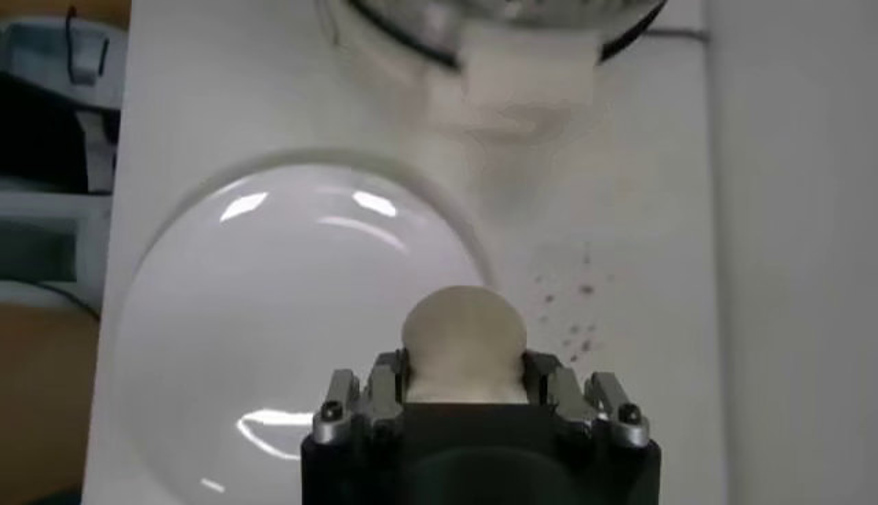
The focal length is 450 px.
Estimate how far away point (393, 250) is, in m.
0.424
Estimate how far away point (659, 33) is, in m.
0.498
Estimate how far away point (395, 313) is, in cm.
42.2
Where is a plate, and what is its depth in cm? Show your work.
Location: (248, 343)
Endpoints: (152, 466), (384, 182)
Size in pixels = sqrt((384 - 152)^2 + (466 - 182)^2) = 367 px
True size: about 31.1 cm
Distance from the camera = focal length * true size / size in pixels = 450 * 31.1 / 367 = 38.1 cm
